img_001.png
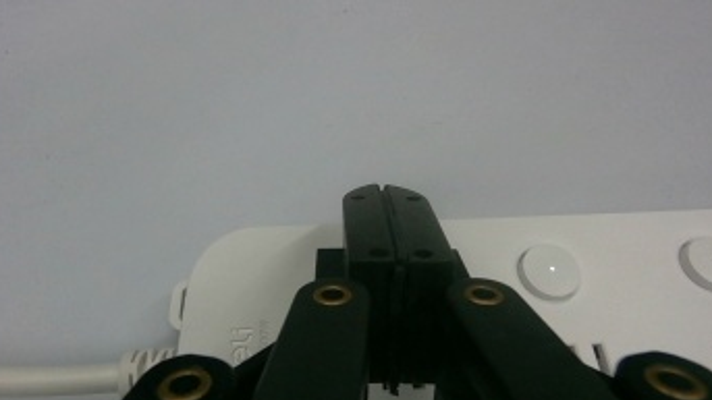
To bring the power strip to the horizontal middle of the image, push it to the left.
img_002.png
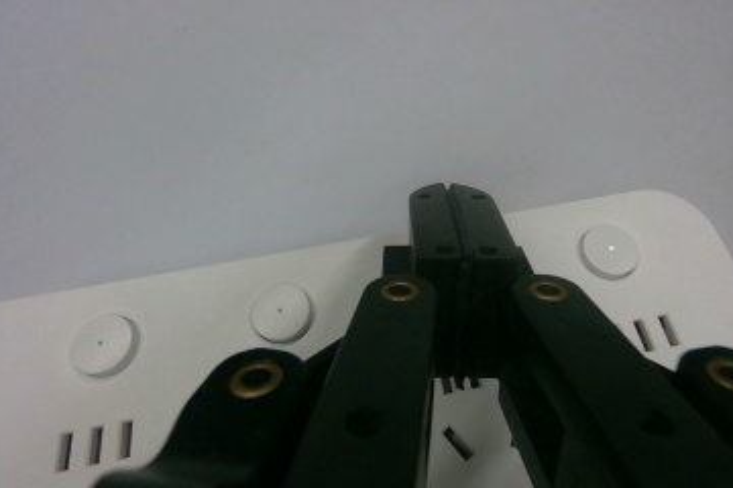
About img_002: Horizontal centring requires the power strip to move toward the right.
